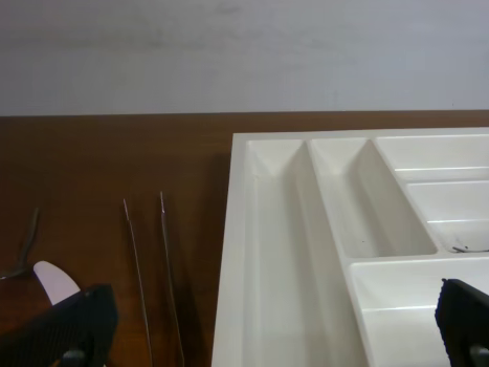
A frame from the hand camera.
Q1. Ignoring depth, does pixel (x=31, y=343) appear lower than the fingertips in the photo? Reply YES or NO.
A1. YES

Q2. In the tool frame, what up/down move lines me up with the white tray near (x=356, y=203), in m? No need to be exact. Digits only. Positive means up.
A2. -0.12

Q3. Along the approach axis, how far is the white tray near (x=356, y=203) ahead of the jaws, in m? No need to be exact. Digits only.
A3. 0.26

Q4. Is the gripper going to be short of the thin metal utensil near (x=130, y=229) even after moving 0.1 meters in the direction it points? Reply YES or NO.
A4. YES

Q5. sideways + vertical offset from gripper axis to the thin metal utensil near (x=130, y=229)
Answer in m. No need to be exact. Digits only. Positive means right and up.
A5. [-0.16, -0.13]

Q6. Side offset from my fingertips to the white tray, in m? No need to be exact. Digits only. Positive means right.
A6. 0.09

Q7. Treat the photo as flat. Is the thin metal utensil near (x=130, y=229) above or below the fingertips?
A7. above

